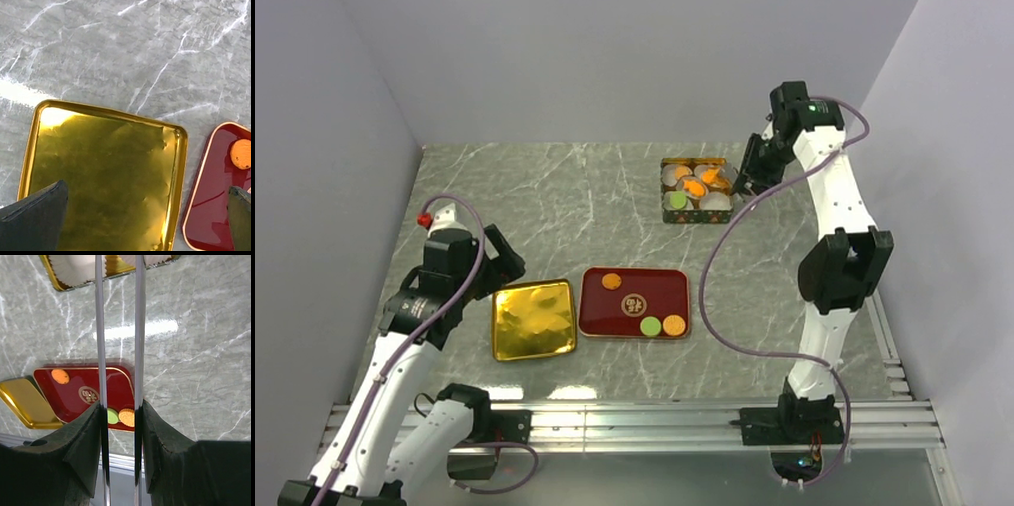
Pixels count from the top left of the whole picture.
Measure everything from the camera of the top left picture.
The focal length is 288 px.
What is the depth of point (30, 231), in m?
0.108
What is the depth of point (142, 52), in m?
0.337
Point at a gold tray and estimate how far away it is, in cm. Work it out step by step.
Pixel: (107, 184)
Edges: (21, 180), (180, 206)
Size in pixels = √((180 - 21)² + (206 - 180)²) = 161 px
Physical size ≈ 18.2 cm
Depth = focal length × physical size / size in pixels = 288 × 18.2 / 161 = 32.6 cm
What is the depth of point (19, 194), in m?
0.289
